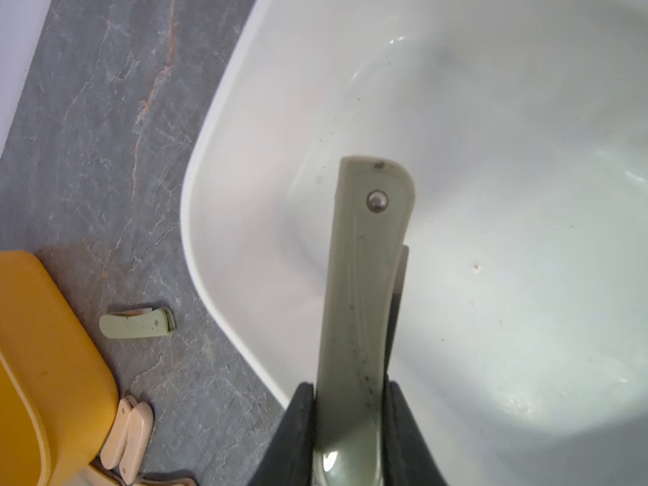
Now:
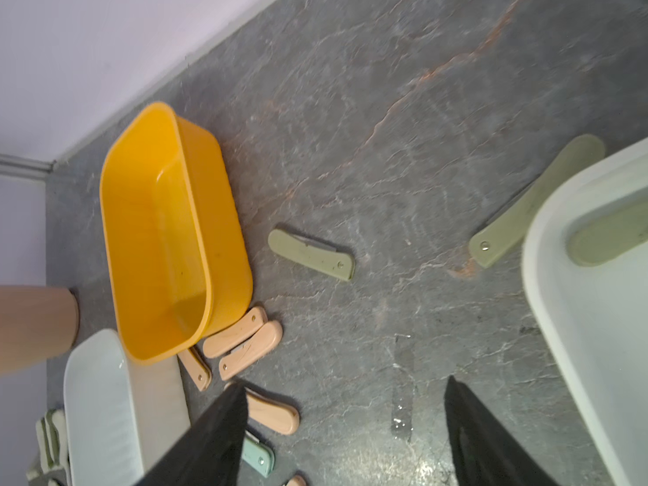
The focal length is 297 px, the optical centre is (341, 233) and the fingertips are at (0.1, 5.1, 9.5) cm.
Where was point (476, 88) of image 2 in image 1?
[181, 99]
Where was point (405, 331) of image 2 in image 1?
[230, 356]
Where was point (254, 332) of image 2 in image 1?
[128, 424]
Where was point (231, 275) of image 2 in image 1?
[73, 384]
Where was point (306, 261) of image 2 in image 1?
[134, 333]
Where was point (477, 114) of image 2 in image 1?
[192, 122]
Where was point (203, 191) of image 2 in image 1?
[8, 317]
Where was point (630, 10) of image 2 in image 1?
out of view
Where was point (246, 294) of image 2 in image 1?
[106, 391]
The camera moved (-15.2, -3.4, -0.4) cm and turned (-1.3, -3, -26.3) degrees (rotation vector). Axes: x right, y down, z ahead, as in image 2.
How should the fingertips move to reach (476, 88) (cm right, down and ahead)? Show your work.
Match in image 1: (181, 99)
Lens distortion: small
With the camera's turn undone = (181, 99) rotated by (1.3, 3, 26.3) degrees = (274, 40)
Shift in x = 274 - 476 = -202 px
Pixels from centre = 274 - 341 = -67 px
Depth = (focal length * move right - pixels from centre * move ahead) / shift = (297 * (-15.2) - (-67) * (-0.4)) / (-202) = (-4514.4 - 26.8) / (-202) = -4541.2 / (-202) = 22.5 cm
Right of the camera ~ 10.2 cm
Down from the camera ~ -10.3 cm
From the fingertips = (right, down, depth) - fingertips = (10.2, -10.3, 22.5) - (0.1, 5.1, 9.5) = (10.1, -15.4, 13.0) cm
Would closing now pinch that exact spot? no
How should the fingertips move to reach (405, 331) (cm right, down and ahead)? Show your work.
Match in image 1: (230, 356)
Lens distortion: small
With the camera's turn undone = (230, 356) rotated by (1.3, 3, 26.3) degrees = (208, 289)
Shift in x = 208 - 405 = -197 px
Pixels from centre = 208 - 341 = -133 px
Depth = (focal length * move right - pixels from centre * move ahead) / shift = (297 * (-15.2) - (-133) * (-0.4)) / (-197) = (-4514.4 - 53.2) / (-197) = -4567.6 / (-197) = 23.2 cm
Right of the camera ~ 5.0 cm
Down from the camera ~ 7.1 cm
From the fingertips = (right, down, depth) - fingertips = (5.0, 7.1, 23.2) - (0.1, 5.1, 9.5) = (4.9, 2.0, 13.7) cm
Would closing now pinch that exact spot? no
